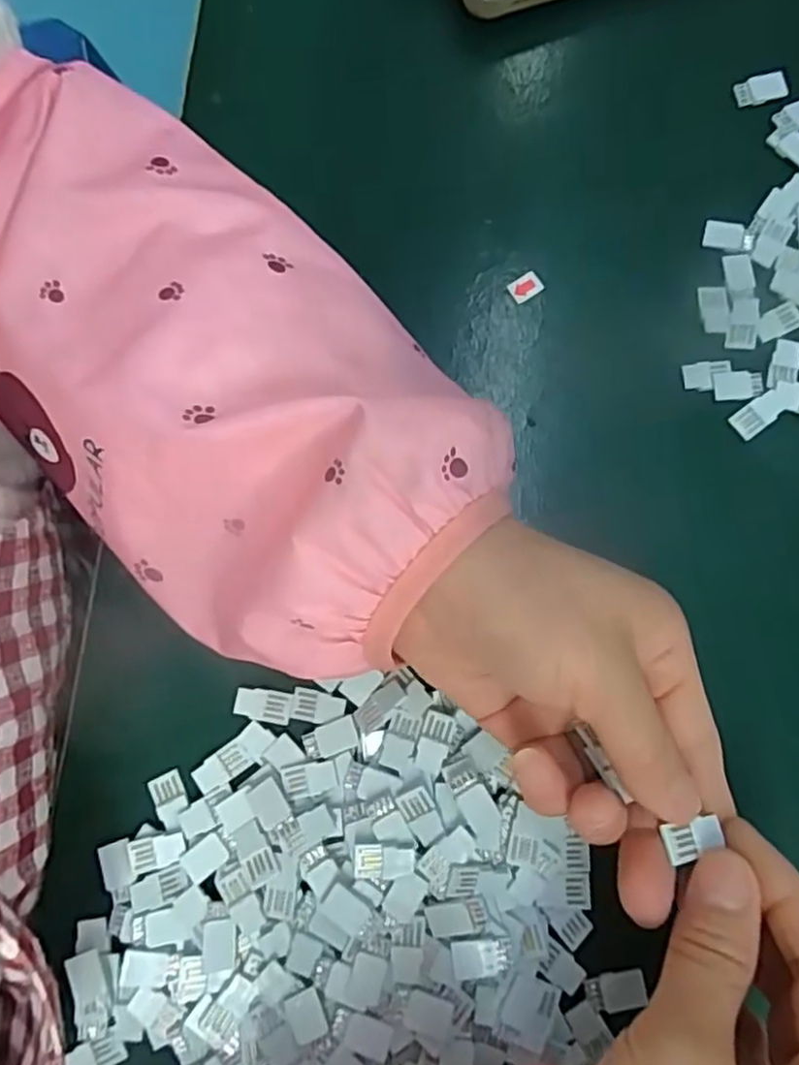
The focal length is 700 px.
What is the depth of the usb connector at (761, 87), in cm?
31.0
